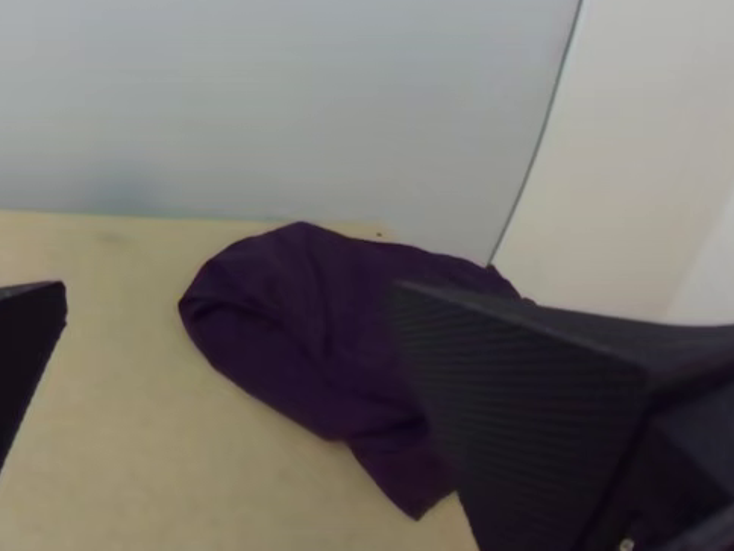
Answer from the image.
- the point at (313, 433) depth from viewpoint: 14.4 in.
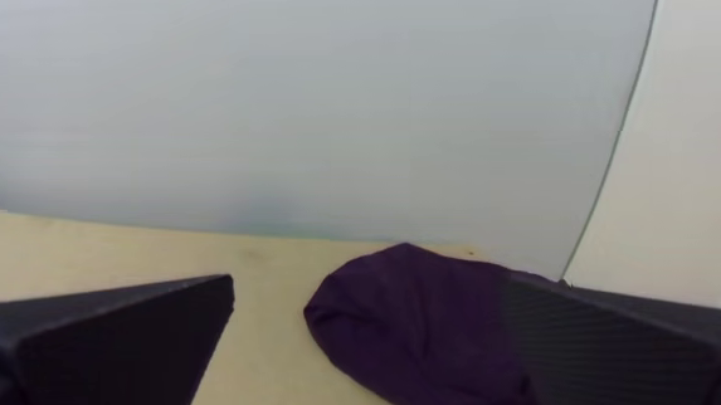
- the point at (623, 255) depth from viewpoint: 26.2 in.
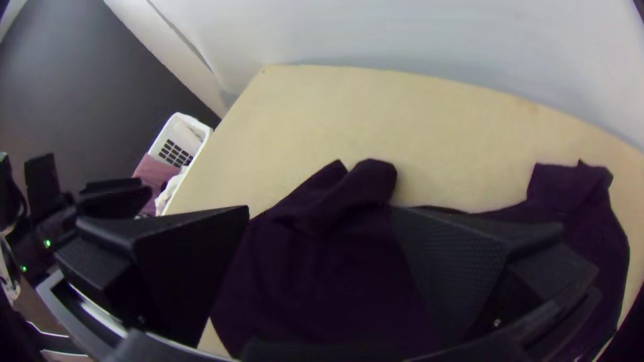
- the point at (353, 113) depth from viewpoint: 14.0 in.
